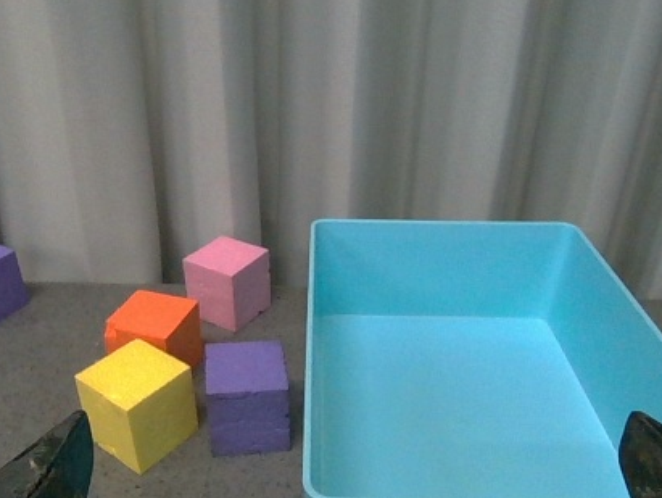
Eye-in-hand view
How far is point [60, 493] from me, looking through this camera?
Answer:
83 millimeters.
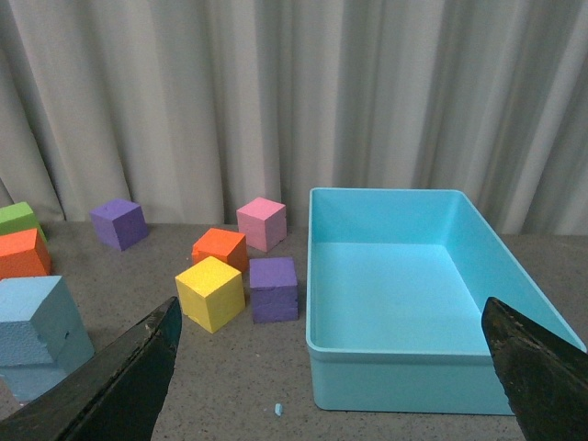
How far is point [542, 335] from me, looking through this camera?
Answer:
81 millimeters.
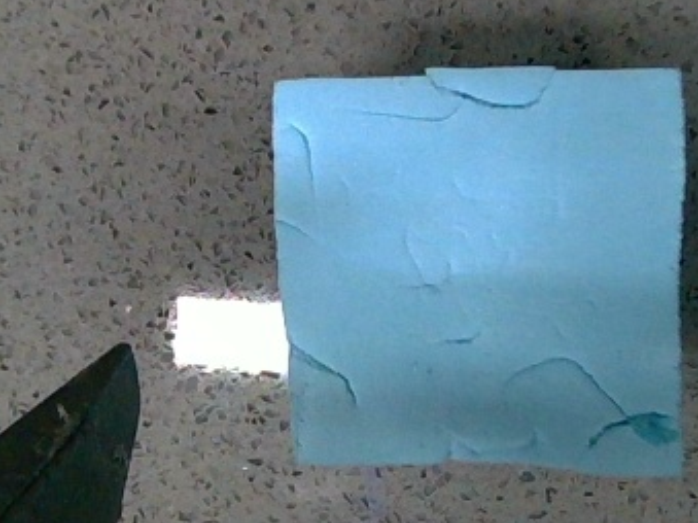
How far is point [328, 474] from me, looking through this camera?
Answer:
189 millimeters.
